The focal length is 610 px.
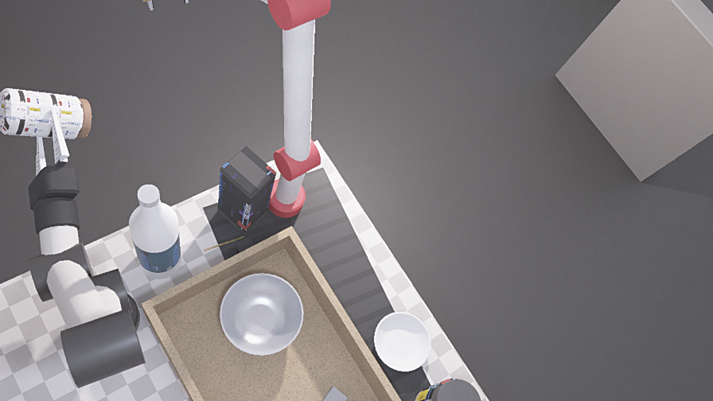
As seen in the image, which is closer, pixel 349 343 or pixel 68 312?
pixel 68 312

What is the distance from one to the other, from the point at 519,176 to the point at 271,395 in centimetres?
139.8

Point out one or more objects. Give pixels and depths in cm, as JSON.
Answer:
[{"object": "bottle", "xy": [155, 235], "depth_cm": 95.5}, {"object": "jar", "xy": [37, 114], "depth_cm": 102.7}, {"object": "bowl", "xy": [261, 313], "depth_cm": 114.2}]

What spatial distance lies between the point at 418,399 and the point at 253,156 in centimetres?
53.7

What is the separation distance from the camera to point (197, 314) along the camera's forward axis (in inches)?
44.06

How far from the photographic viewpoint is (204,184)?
190.3 cm

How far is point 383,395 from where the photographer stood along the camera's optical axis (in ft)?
3.58

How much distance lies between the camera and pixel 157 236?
95.9 centimetres

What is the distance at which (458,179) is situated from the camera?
212.8 centimetres

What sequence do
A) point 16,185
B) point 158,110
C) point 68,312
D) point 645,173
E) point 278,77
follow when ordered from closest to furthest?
point 68,312, point 16,185, point 158,110, point 278,77, point 645,173

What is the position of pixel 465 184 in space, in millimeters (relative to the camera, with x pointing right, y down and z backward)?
(383, -54, -2126)

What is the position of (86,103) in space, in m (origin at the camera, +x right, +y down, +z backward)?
(-0.486, -0.174, -1.093)

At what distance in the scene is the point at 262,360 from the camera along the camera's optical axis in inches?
43.81

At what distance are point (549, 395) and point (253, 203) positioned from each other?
4.147 ft

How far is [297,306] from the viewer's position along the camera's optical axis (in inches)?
44.40

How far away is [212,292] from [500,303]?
1122 mm

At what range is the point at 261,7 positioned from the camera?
2.24m

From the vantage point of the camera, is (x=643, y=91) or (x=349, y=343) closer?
(x=349, y=343)
